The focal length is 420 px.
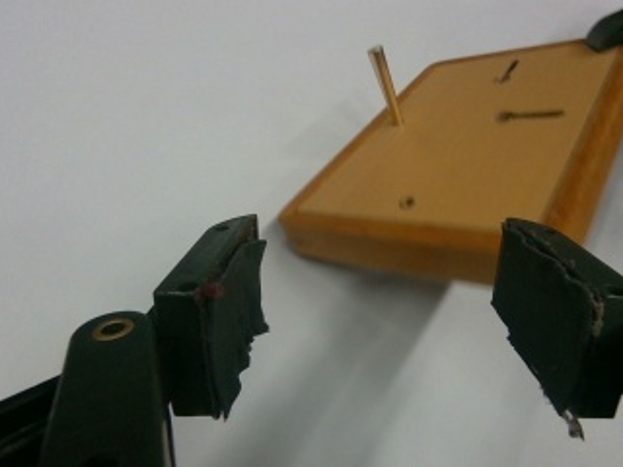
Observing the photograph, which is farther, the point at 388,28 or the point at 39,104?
the point at 388,28

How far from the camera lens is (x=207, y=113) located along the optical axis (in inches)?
9.89

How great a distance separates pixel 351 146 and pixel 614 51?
0.447 ft

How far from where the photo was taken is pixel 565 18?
365mm

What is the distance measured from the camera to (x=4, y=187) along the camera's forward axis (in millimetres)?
210

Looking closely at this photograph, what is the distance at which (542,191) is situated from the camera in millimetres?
139

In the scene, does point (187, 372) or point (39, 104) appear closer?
point (187, 372)

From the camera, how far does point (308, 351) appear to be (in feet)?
0.580

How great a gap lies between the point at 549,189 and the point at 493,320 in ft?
0.252

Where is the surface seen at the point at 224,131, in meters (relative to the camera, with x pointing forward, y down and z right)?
(0.244, -0.058, -0.049)

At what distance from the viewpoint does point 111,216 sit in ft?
0.675

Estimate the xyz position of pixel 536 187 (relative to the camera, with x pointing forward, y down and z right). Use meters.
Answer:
(0.142, -0.016, 0.079)

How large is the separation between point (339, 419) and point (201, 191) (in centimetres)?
12.7

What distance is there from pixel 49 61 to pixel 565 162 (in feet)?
0.939

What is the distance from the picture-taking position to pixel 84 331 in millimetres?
71

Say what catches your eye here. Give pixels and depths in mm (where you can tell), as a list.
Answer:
- peg (386, 86)
- block (472, 166): 166 mm

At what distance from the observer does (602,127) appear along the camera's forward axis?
16.0 centimetres

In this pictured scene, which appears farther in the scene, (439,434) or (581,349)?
(439,434)
